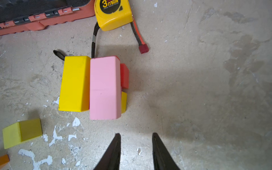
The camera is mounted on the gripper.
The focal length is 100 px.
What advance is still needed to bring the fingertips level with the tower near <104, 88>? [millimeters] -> 24 mm in the pointing direction.
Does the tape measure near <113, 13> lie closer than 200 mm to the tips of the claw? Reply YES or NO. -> YES
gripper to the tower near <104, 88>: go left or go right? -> For the tower near <104, 88>, it's left.
